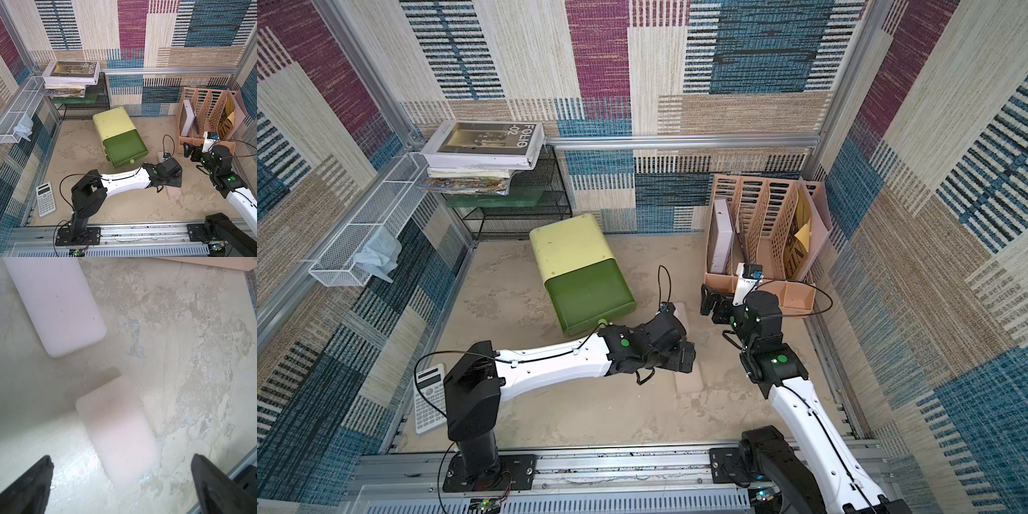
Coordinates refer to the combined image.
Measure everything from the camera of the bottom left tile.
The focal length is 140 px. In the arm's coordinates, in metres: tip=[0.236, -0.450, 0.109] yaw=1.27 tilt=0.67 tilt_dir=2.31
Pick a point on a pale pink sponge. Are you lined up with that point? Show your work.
Pale pink sponge: at (119, 432)
Where the gripper would land if it went straight down: (101, 437)
Error right in the picture ≈ 0.020 m
Error up in the picture ≈ 0.003 m
Picture right, in the arm's axes = (cos(yaw), sin(yaw)) = (cos(1.27), sin(1.27)) = (0.296, 0.955)
Picture up, in the arm's axes = (-sin(yaw), cos(yaw)) = (-0.955, 0.296)
Move = error right * picture right + error up * picture up = 0.020 * (0.296, 0.955) + 0.003 * (-0.955, 0.296) = (0.003, 0.020) m
Goal = tip + move = (0.236, -0.450) + (0.003, 0.020) = (0.239, -0.430) m
Distance to move = sqrt(0.003^2 + 0.020^2) = 0.02022 m
Lined up (within 0.02 m)? 0.02022 >= 0.02, so no
